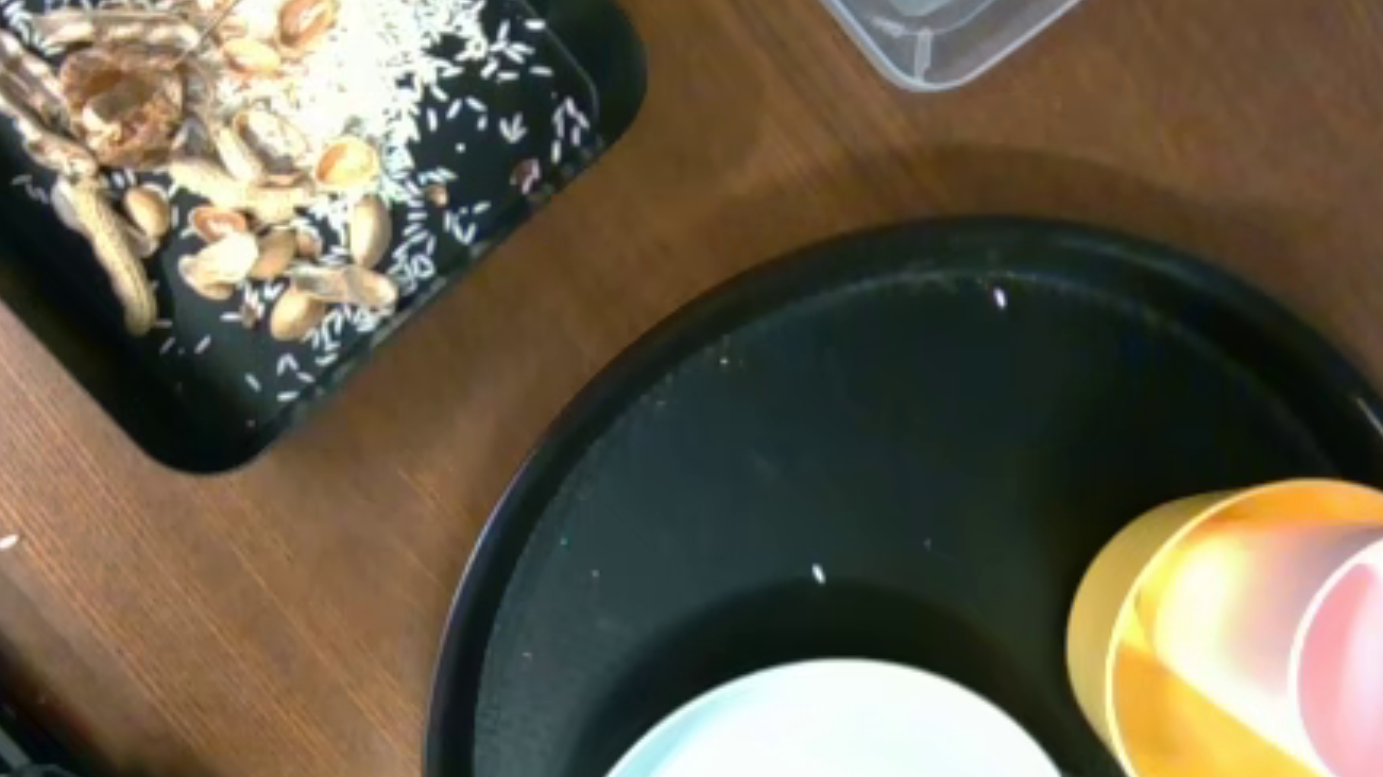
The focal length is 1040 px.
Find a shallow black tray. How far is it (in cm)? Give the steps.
Position in the image: (903, 418)
Opposite edges: (428, 751), (1332, 353)
Size in pixels = √((1332 - 428)² + (751 - 353)²) = 988 px
Physical size ≈ 32.8 cm
Distance = focal length × physical size / size in pixels = 1040 × 32.8 / 988 = 34.5 cm
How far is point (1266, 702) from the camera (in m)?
0.280
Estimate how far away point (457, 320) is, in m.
0.342
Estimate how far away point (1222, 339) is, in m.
0.350
